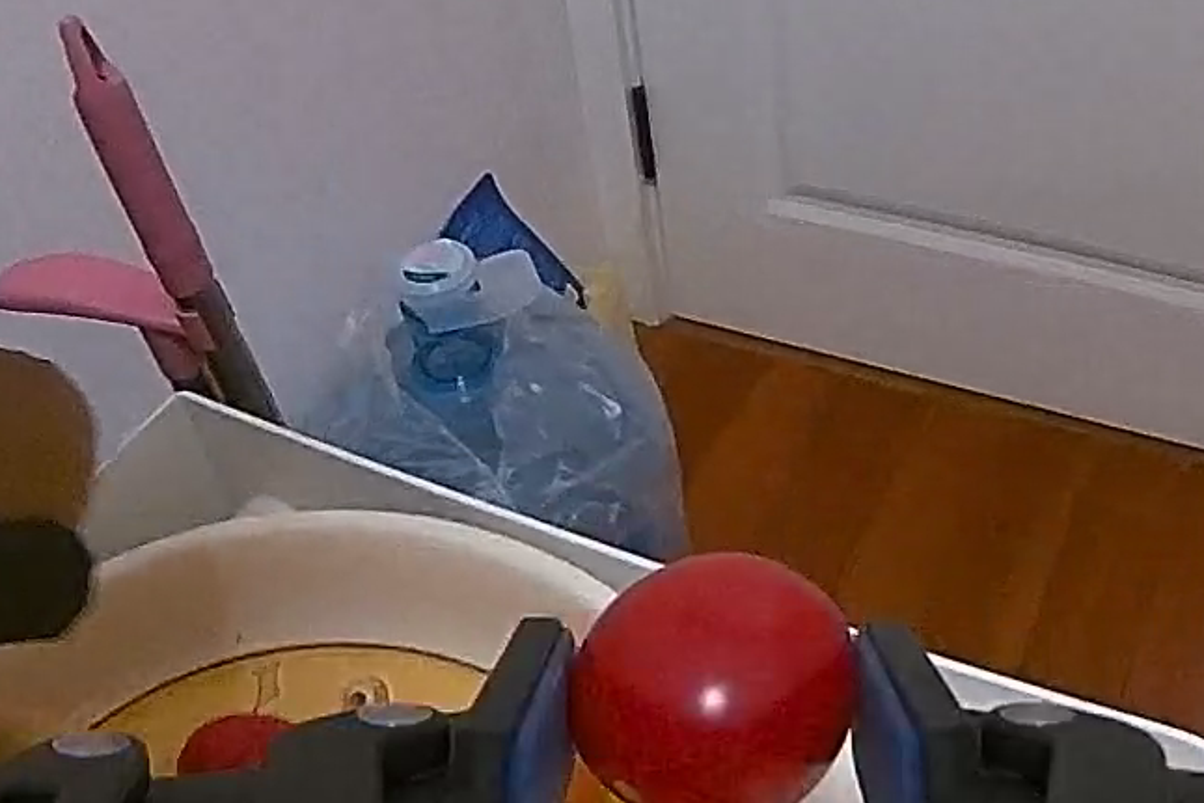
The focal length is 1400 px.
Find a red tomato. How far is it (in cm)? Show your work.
Pixel: (709, 688)
Opposite edges: (607, 610), (824, 768)
Apparent size = sqrt((824 - 607)^2 + (768 - 610)^2) = 268 px
True size ≈ 2.6 cm
Distance from the camera = focal length * true size / apparent size = 1400 * 2.6 / 268 = 13.6 cm
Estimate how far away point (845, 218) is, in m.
1.370
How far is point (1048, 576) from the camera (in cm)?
125.8
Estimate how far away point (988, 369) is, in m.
1.403
